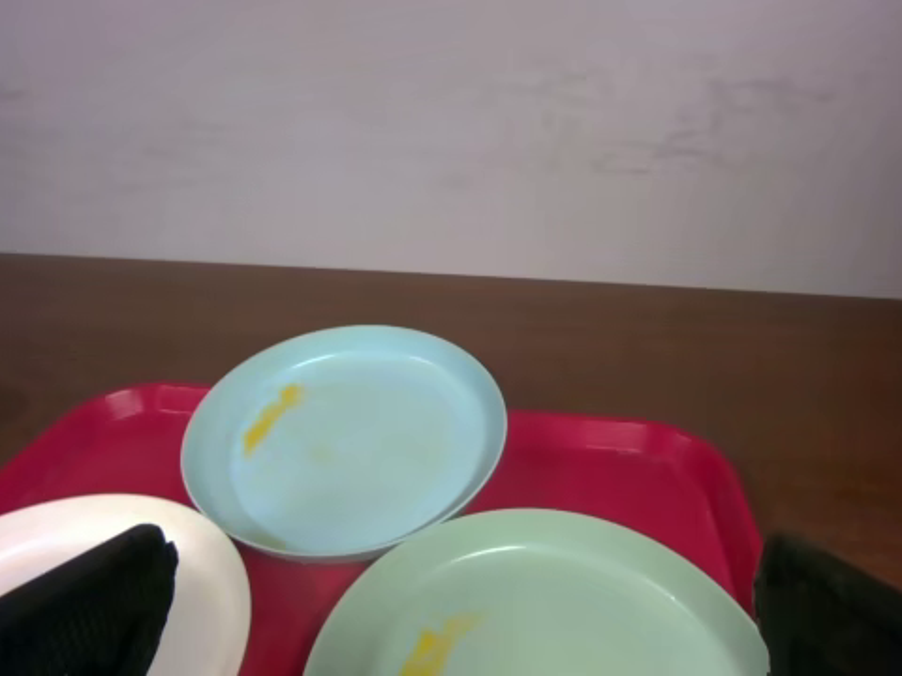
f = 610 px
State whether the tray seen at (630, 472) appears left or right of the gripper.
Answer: right
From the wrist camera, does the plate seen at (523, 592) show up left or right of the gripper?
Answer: right
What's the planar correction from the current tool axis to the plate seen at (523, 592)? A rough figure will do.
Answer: right: 1 inch, down: 6 inches
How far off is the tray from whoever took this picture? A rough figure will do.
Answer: about 14 inches
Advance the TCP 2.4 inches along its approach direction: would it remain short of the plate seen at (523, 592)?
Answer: yes
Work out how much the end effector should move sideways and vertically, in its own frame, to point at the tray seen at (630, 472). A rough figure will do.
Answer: right: 4 inches / down: 6 inches
